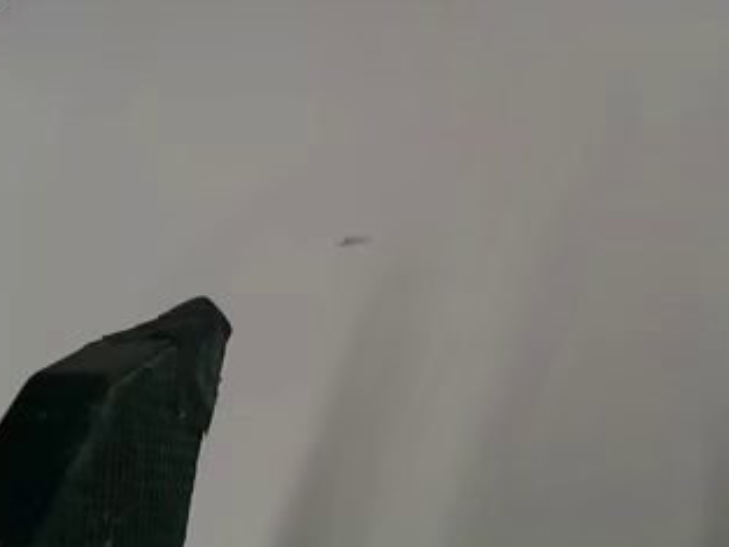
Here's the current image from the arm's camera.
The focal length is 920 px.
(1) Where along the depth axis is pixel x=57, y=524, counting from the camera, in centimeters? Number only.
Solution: 6.7
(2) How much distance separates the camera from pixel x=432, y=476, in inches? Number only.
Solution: 7.1
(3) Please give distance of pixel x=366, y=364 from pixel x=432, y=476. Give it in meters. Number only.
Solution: 0.030
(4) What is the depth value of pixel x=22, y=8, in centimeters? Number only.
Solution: 30.6
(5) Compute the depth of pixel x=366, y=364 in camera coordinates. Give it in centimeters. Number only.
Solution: 19.8
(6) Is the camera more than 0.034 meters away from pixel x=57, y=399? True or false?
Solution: True
